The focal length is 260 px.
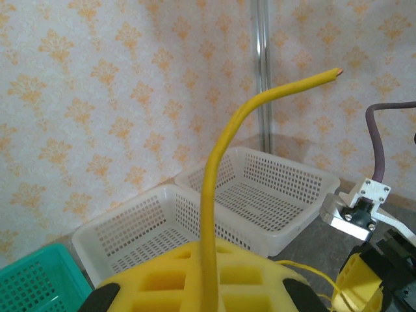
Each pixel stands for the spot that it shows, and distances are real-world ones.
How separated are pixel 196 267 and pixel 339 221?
0.646 feet

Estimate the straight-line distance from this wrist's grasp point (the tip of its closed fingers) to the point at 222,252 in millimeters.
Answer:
15

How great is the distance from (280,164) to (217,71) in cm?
31.6

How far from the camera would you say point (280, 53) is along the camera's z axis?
77.0 cm

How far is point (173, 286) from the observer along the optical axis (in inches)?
2.79

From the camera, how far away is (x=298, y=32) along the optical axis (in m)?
0.704

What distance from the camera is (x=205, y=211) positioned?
0.231 feet

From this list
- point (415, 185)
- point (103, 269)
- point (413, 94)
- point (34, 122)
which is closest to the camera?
point (34, 122)

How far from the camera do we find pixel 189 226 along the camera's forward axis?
62.5cm

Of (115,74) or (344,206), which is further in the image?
(115,74)

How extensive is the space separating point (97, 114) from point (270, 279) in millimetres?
541

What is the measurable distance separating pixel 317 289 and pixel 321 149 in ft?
1.485

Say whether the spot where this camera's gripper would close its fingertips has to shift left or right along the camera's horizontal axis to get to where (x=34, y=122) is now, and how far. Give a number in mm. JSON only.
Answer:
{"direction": "left", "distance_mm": 311}

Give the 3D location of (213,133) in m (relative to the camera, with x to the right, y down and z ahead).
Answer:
(0.026, -0.069, 0.773)

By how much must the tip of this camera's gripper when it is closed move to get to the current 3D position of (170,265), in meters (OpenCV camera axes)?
(-0.011, -0.004, -0.022)

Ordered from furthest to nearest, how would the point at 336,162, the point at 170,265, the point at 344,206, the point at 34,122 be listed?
1. the point at 336,162
2. the point at 34,122
3. the point at 344,206
4. the point at 170,265

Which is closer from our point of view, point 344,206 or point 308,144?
point 344,206

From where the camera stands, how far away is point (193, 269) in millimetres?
69

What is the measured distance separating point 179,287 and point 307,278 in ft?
1.660

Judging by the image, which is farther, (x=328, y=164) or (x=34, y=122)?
(x=328, y=164)

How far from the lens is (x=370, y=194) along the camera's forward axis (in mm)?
225

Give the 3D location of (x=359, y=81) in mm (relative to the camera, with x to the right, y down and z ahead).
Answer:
(392, -190, 641)

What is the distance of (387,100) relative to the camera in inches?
24.13

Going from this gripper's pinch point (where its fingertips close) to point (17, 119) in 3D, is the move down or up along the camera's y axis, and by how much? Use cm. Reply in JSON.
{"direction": "up", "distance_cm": 10.0}

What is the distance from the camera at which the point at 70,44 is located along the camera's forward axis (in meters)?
0.469

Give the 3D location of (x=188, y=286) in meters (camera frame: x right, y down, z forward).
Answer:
(-0.004, 0.031, 0.061)

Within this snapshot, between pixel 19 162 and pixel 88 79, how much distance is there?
201 millimetres
